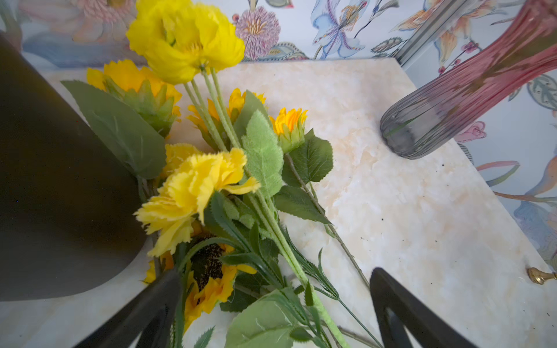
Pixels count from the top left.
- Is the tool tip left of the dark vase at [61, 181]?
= nope
